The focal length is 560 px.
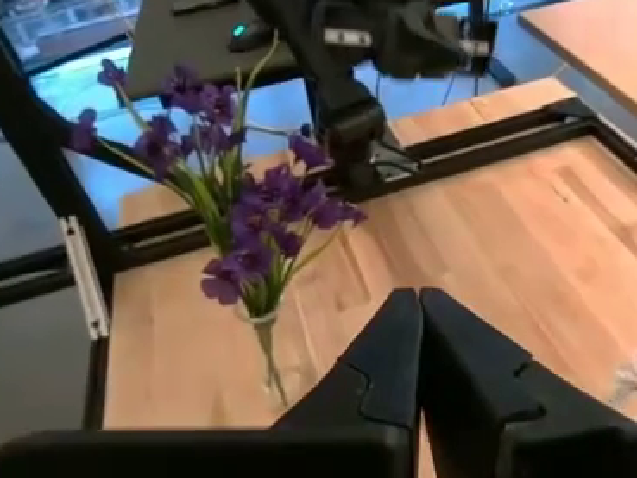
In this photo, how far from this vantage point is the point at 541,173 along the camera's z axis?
775mm

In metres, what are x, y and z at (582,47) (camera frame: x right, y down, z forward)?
(0.511, -0.370, 1.023)

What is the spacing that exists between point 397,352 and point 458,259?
63.5cm

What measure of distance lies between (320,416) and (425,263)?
64.8 cm

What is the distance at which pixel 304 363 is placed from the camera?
2.050 ft

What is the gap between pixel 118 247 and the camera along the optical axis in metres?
0.784

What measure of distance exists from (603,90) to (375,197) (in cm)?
48.7

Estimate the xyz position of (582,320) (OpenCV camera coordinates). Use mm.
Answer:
(289, 89, 589)

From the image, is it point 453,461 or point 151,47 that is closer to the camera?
point 453,461

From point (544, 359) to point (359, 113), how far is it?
1.208 ft

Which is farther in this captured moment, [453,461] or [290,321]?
[290,321]

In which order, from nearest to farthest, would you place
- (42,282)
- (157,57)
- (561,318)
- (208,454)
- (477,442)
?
(208,454) < (477,442) < (561,318) < (42,282) < (157,57)

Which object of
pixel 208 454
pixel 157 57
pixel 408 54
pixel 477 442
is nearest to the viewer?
pixel 208 454

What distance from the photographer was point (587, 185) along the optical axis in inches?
29.08

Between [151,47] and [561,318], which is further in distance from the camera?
[151,47]

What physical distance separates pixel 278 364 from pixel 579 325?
1.086 ft

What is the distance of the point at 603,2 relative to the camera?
1147 mm

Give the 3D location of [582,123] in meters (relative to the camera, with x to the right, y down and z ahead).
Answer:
(0.404, -0.176, 0.813)

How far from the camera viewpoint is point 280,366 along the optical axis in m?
0.628

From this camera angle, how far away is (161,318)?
71.5 cm

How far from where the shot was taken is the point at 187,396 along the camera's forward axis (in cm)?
62.5

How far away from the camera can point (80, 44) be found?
2973mm

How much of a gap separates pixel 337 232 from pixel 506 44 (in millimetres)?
2414
